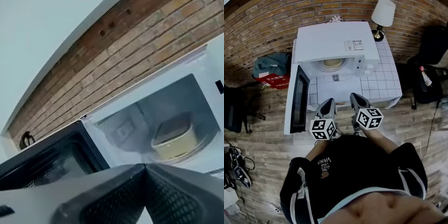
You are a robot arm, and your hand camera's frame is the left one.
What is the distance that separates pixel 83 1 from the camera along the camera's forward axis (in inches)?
24.58

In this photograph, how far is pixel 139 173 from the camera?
0.324ft

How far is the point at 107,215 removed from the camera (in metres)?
0.074

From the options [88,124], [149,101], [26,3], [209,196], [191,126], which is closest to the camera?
[209,196]

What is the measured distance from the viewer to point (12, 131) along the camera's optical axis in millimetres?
2151

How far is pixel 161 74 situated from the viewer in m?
0.249

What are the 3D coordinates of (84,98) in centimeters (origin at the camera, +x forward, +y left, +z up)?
(103.5, 18.8, 8.9)

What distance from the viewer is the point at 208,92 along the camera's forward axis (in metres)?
0.215

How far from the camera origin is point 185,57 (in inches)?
8.45

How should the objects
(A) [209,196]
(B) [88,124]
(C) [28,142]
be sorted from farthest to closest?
1. (C) [28,142]
2. (B) [88,124]
3. (A) [209,196]

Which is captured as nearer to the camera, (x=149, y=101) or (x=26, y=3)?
(x=149, y=101)

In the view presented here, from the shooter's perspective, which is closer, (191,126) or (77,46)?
(191,126)

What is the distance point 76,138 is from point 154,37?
22.44 inches

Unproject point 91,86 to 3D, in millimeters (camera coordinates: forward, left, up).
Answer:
(960, 132, 160)

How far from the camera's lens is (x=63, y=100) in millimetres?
1171

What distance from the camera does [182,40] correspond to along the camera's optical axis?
0.568 meters

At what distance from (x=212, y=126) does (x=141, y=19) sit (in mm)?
595

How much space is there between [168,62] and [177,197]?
675 mm

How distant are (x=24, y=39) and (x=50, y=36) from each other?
0.317 meters

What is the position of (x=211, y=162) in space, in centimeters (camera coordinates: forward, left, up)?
(25.8, -19.7, -11.1)

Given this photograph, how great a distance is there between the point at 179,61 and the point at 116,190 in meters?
0.221

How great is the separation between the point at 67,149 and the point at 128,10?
2.276ft

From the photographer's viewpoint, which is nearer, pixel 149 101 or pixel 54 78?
pixel 149 101
